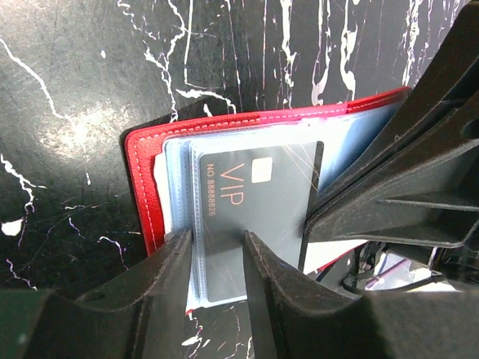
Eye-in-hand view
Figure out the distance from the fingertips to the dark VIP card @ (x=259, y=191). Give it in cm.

3.0 centimeters

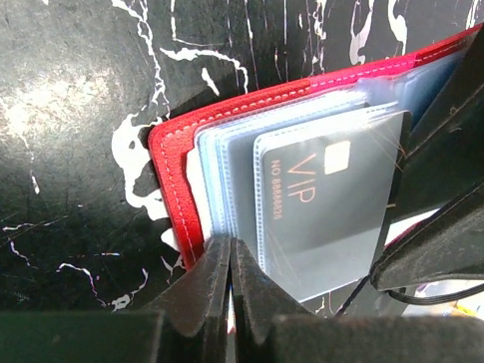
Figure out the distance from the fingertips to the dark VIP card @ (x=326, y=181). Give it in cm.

4.4 centimeters

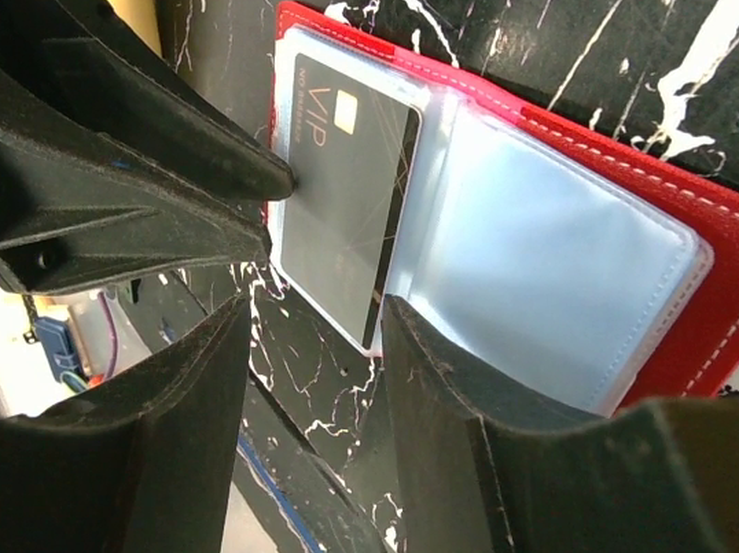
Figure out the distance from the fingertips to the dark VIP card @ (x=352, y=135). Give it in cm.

5.2 centimeters

